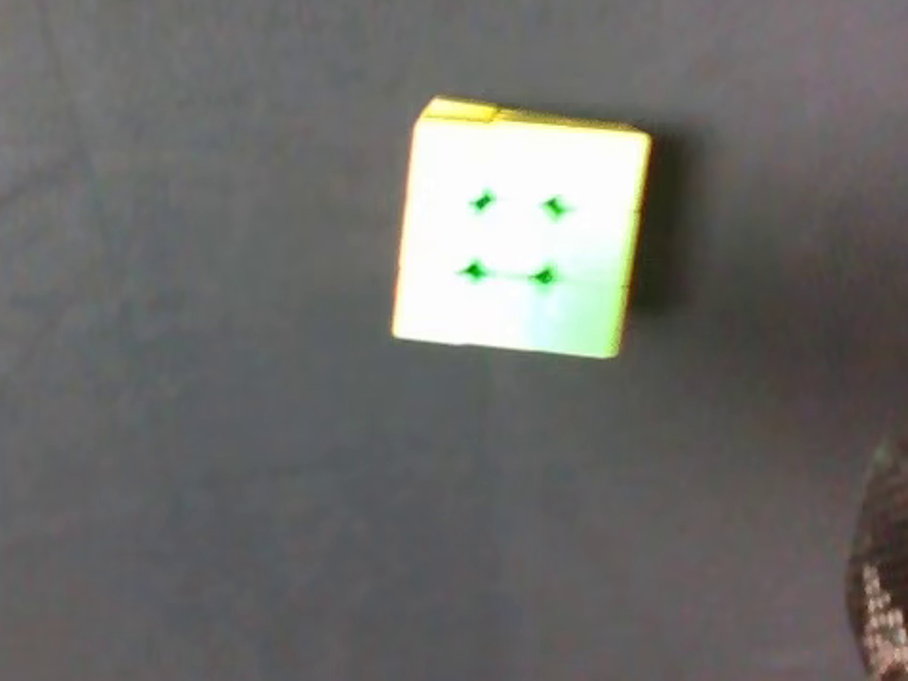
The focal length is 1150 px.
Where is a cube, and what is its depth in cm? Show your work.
Pixel: (524, 198)
Edges: (405, 215), (635, 248)
Span in pixels = √((635 − 405)² + (248 − 215)²) = 232 px
Physical span ≈ 5.7 cm
Distance = focal length × physical span ÷ span in pixels = 1150 × 5.7 ÷ 232 = 28.3 cm
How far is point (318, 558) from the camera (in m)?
0.369
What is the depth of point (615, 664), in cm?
36.6
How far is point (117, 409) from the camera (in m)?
0.366
